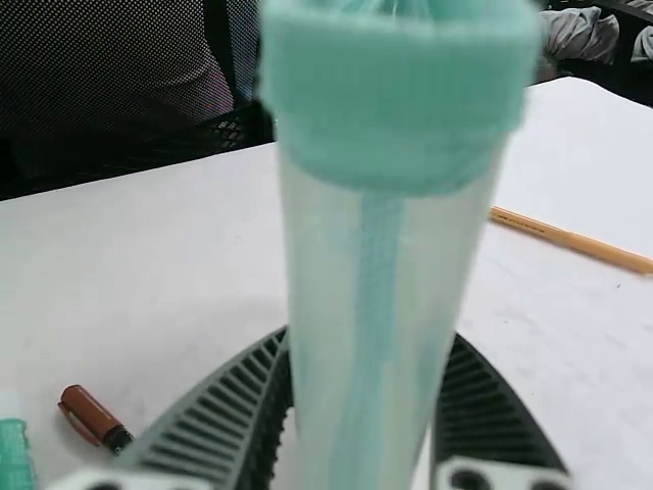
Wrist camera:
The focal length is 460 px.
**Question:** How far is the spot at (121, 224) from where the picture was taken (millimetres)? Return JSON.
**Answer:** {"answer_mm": 370}

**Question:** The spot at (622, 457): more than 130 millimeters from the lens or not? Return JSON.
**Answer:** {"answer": true}

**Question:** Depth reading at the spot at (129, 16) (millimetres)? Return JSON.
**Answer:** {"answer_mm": 548}

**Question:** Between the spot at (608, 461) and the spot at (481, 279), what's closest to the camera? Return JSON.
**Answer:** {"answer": "spot at (608, 461)"}

